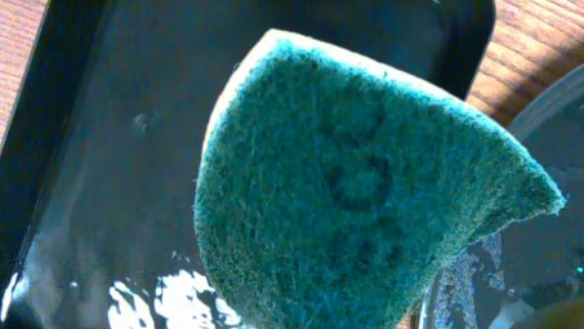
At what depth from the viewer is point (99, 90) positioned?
224 mm

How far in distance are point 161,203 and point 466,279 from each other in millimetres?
184

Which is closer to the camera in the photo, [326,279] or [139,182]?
[326,279]

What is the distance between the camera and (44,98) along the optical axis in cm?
20.5

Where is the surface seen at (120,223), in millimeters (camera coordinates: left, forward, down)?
(91, 229, 32)

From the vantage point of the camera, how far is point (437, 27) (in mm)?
233

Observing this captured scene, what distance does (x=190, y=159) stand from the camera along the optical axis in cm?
23.0

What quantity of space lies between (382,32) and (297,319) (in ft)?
0.645

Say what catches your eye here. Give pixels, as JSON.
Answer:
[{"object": "green sponge", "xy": [359, 204]}]

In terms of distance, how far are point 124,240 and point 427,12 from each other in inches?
8.16

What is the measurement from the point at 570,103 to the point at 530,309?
130mm

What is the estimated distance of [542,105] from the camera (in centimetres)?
23.2

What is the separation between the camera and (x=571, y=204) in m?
0.248

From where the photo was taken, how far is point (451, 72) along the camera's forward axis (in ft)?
0.745

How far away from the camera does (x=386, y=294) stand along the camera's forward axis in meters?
0.068

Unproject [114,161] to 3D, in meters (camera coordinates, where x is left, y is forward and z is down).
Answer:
(0.093, 0.227, -0.001)

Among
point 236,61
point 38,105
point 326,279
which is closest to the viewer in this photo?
point 326,279

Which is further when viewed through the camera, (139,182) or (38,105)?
(139,182)
